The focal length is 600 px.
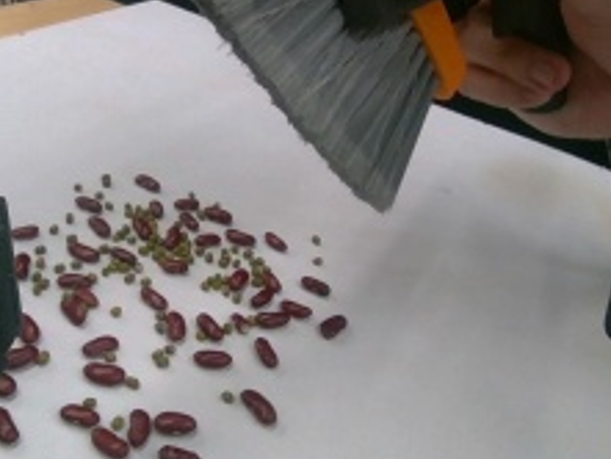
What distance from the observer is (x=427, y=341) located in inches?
12.07

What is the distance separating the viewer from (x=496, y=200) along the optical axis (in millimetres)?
444

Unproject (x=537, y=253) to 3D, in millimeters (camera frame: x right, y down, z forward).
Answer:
(147, 15, 400)

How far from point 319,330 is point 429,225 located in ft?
0.447

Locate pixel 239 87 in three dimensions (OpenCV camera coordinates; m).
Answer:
(-0.057, -0.121, 0.502)

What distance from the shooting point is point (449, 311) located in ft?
1.082

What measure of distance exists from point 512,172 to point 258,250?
9.87 inches

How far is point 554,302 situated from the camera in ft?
1.181

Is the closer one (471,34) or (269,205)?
(471,34)

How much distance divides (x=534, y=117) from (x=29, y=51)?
0.384 m

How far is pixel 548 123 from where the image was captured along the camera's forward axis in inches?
12.43

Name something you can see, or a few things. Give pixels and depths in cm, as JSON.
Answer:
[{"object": "bristles", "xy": [313, 42], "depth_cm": 21.7}]

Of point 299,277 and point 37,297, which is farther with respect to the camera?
point 299,277

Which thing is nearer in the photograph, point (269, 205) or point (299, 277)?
point (299, 277)

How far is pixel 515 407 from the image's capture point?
0.938 ft

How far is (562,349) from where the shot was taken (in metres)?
0.328

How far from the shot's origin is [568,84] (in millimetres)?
295

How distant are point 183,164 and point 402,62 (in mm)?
182
